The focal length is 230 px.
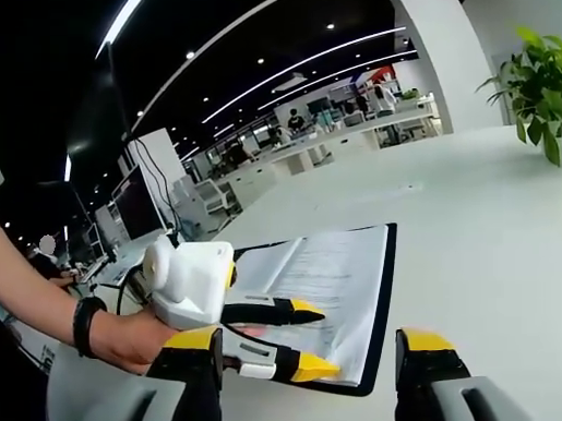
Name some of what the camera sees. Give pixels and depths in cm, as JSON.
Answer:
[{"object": "folder", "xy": [382, 305], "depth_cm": 24.0}]

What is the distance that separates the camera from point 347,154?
240.2cm

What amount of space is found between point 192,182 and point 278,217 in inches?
143.93

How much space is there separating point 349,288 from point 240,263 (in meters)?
0.315

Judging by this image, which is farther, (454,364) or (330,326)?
(330,326)

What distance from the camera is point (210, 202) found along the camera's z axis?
3.583 meters

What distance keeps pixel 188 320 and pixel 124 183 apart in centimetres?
75.6

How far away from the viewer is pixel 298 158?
3422mm

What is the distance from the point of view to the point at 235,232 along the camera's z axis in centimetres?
79.4

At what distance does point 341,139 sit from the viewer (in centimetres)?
237.3

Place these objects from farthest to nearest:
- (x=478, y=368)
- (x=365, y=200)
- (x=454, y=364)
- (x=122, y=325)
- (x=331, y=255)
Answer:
(x=365, y=200)
(x=331, y=255)
(x=122, y=325)
(x=478, y=368)
(x=454, y=364)

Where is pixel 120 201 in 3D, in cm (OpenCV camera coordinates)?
(-64.2, -5.4, 75.8)

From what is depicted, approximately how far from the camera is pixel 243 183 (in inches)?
123.21

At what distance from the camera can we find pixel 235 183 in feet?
10.531

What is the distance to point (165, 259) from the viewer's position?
0.470 ft

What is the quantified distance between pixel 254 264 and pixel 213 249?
0.320 metres

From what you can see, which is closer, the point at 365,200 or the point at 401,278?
the point at 401,278

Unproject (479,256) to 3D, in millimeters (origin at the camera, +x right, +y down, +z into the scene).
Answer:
(262, 55, 217)
